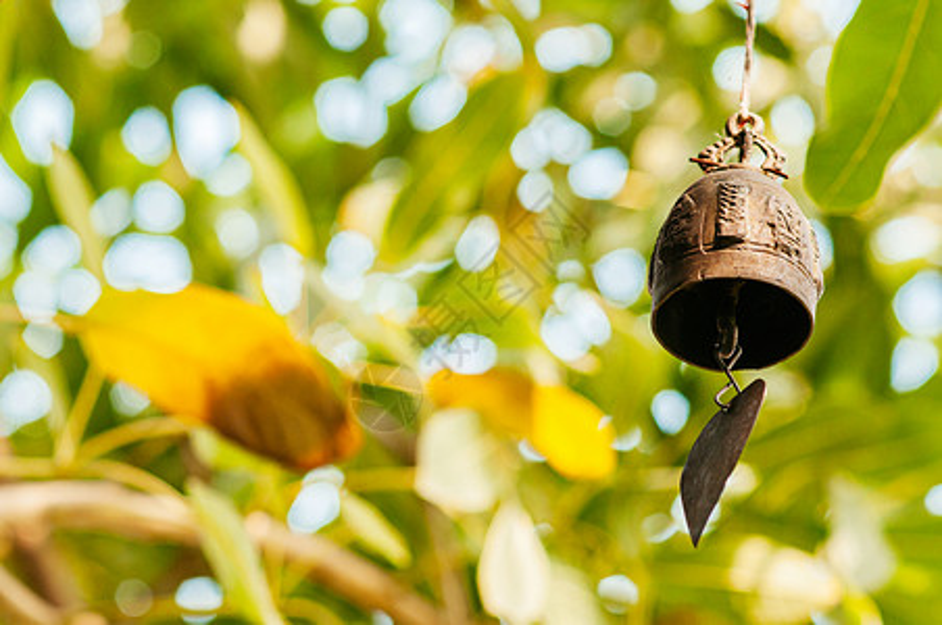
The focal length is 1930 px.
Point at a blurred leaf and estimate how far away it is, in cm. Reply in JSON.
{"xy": [221, 369], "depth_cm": 68.4}
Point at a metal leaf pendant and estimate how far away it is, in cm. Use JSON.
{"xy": [717, 457], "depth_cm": 54.1}
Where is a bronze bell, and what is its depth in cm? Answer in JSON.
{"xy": [736, 261], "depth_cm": 56.2}
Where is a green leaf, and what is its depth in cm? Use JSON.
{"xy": [455, 163], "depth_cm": 82.0}
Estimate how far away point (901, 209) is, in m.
0.93
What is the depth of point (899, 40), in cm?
60.4
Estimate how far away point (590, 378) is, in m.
0.84
